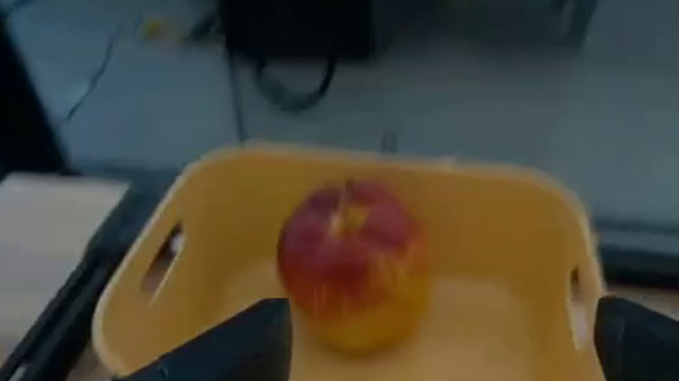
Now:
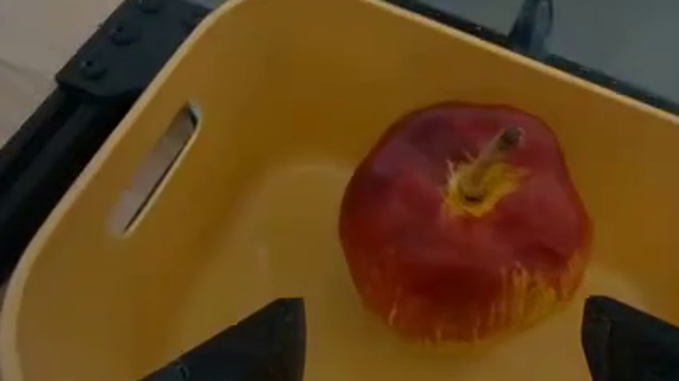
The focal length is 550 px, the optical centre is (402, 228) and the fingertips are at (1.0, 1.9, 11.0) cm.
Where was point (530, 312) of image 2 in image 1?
[396, 284]
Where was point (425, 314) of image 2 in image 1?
[333, 294]
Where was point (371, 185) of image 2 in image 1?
[289, 234]
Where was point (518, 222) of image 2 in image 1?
[373, 230]
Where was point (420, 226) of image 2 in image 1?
[319, 246]
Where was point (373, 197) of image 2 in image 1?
[291, 240]
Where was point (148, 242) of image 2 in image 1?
[165, 308]
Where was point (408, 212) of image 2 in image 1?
[312, 241]
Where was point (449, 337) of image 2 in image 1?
[352, 310]
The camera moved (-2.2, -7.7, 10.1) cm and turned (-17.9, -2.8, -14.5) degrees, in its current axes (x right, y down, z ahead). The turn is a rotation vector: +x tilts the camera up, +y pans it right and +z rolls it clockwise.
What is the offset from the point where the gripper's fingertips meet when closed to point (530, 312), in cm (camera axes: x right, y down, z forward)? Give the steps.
In image 1: (396, 284)
Lens distortion: small
With the camera's turn undone = (396, 284) rotated by (17.9, 2.8, 14.5) degrees = (431, 112)
Parallax in y = 112 - 312 = -200 px
Pixels from centre = 112 - 228 = -116 px
Depth = (focal length * move down - pixels from centre * move ahead) / parallax = (550 * (-7.7) - (-116) * 10.1) / (-200) = (-4235 - (-1171.6)) / (-200) = -3063.4 / (-200) = 15.3 cm
Right of the camera = (x - centre x) * depth / focal length = (530 - 402) * 15.3 / 550 = 3.6 cm
Down from the camera = (y - centre y) * depth / focal length = (312 - 228) * 15.3 / 550 = 2.3 cm
Offset = (right, down, depth) - fingertips = (3.6, 2.3, 15.3) - (1.0, 1.9, 11.0) = (2.6, 0.4, 4.3) cm
Between the fingers? no
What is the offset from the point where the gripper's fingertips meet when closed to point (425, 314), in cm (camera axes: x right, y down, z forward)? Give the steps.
In image 1: (333, 294)
Lens distortion: small
With the camera's turn undone = (333, 294) rotated by (17.9, 2.8, 14.5) degrees = (367, 106)
Parallax in y = 106 - 314 = -208 px
Pixels from centre = 106 - 228 = -122 px
Depth = (focal length * move down - pixels from centre * move ahead) / parallax = (550 * (-7.7) - (-122) * 10.1) / (-208) = (-4235 - (-1232.2)) / (-208) = -3002.8 / (-208) = 14.4 cm
Right of the camera = (x - centre x) * depth / focal length = (425 - 402) * 14.4 / 550 = 0.6 cm
Down from the camera = (y - centre y) * depth / focal length = (314 - 228) * 14.4 / 550 = 2.3 cm
Offset = (right, down, depth) - fingertips = (0.6, 2.3, 14.4) - (1.0, 1.9, 11.0) = (-0.4, 0.4, 3.4) cm
Between the fingers? no
